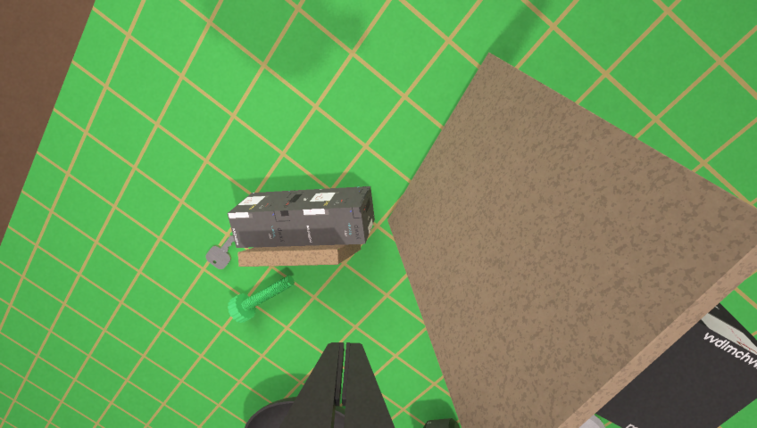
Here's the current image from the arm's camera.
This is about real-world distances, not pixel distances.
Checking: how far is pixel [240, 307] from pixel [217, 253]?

~6 cm.

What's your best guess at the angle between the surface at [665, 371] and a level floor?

~0 degrees.

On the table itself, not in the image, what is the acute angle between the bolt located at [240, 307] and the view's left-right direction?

~35 degrees.

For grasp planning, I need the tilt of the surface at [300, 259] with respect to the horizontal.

~19 degrees.

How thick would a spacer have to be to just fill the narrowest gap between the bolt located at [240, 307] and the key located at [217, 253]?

~3 cm.

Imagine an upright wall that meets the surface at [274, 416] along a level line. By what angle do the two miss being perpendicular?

~33 degrees.

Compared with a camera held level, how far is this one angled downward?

~65 degrees.

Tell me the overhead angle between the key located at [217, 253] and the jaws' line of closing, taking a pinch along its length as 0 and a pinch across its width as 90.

~51 degrees.

